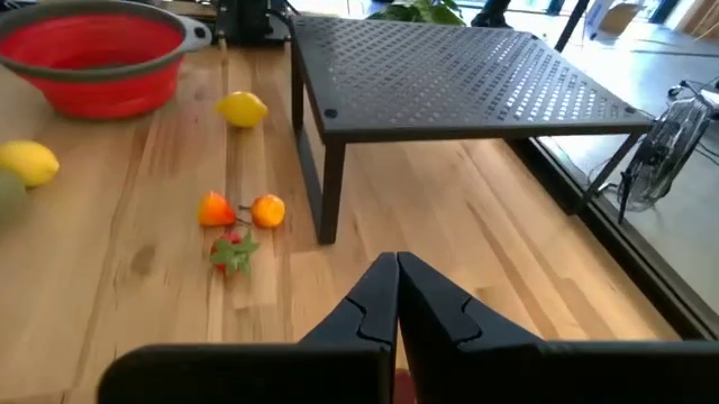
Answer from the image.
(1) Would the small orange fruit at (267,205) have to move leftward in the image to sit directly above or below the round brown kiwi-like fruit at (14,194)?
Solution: yes
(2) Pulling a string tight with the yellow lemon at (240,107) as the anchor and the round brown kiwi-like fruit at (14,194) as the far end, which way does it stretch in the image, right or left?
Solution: left
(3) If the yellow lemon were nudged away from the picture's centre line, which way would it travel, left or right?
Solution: left
